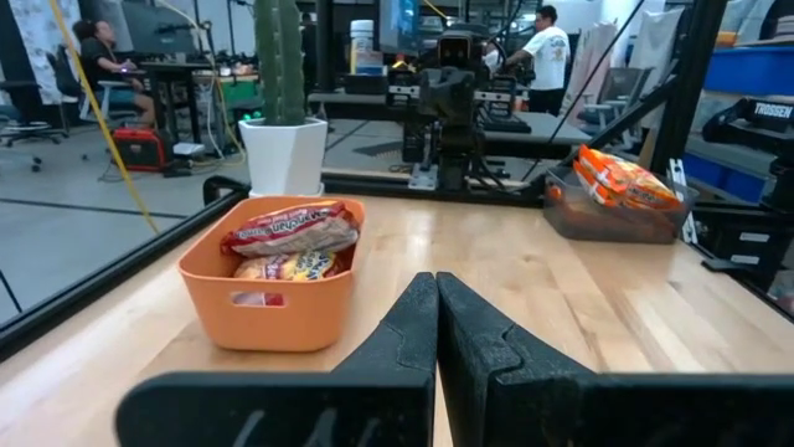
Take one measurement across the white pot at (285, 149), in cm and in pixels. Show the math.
True span ≈ 11.9 cm
Edge pixels: (247, 157), (323, 157)
Span in pixels = 323 − 247 = 76 px
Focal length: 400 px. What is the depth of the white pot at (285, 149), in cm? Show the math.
Distance = focal length × true span / span in pixels = 400 × 11.9 / 76 = 62.6 cm
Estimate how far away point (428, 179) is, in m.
0.807
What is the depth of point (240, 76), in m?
5.033
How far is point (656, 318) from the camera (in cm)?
41.7
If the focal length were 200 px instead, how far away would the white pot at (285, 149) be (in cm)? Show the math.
Distance = focal length × true span / span in pixels = 200 × 11.9 / 76 = 31.3 cm
